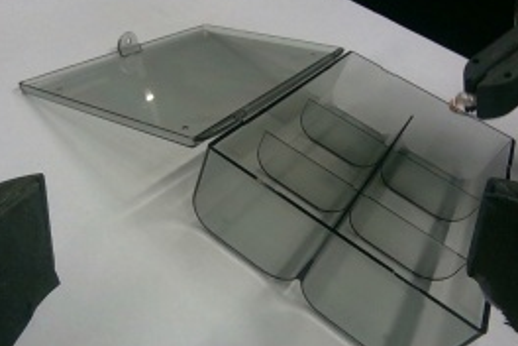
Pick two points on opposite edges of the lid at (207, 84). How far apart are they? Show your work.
Real size: about 15.3 cm
Opposite edges: (53, 100), (315, 73)
Size in pixels = sqrt((315 - 53)^2 + (100 - 73)^2) = 263 px
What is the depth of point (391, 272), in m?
0.15
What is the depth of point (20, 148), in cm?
21.0
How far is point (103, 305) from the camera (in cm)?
16.2
